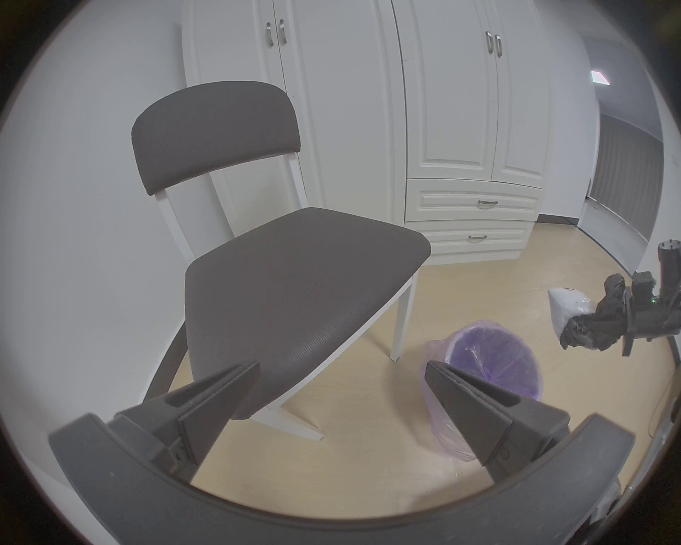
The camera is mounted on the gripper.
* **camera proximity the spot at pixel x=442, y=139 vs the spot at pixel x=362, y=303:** The spot at pixel x=362, y=303.
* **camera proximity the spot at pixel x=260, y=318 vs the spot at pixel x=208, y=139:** The spot at pixel x=260, y=318.
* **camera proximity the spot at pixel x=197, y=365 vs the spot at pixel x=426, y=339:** The spot at pixel x=197, y=365.
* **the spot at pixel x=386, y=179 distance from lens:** 644 mm.
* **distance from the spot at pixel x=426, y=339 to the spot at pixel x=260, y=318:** 596 mm.
